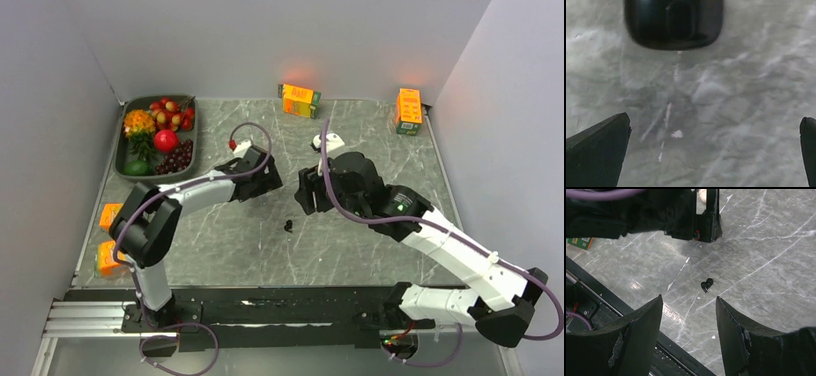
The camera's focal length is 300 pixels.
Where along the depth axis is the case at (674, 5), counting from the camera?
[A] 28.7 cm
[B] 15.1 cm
B
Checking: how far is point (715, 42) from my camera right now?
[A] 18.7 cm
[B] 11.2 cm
A
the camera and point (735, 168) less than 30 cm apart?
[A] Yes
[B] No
A
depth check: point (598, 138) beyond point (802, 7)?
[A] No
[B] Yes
A
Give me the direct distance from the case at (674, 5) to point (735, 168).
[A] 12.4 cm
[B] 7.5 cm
A
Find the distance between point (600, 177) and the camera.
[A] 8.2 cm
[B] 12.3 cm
B
